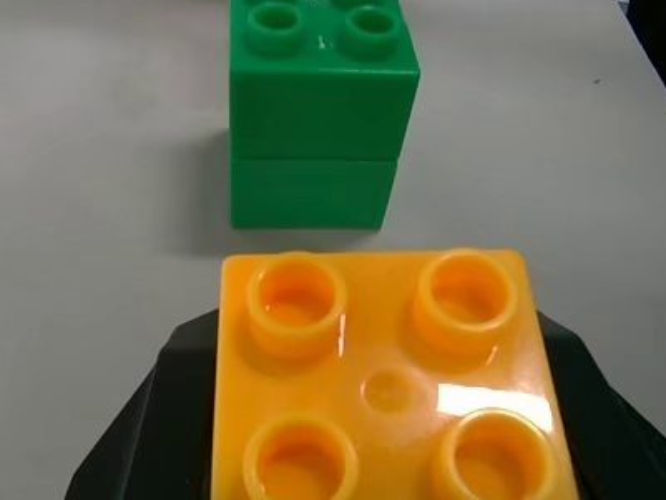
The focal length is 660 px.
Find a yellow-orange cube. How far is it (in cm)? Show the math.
Location: (394, 470)
Edge pixels: (215, 435), (562, 429)
Apparent span = √((562 − 215)² + (435 − 429)²) = 347 px
True span ≈ 3.5 cm
Depth = focal length × true span / apparent span = 660 × 3.5 / 347 = 6.7 cm
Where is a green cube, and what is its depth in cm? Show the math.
Location: (323, 63)
Edge pixels: (230, 58), (416, 62)
Apparent span = √((416 − 230)² + (62 − 58)²) = 186 px
True span ≈ 3.1 cm
Depth = focal length × true span / apparent span = 660 × 3.1 / 186 = 11.0 cm
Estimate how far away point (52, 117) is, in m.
0.145
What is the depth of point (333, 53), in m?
0.108
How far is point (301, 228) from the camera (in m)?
0.131
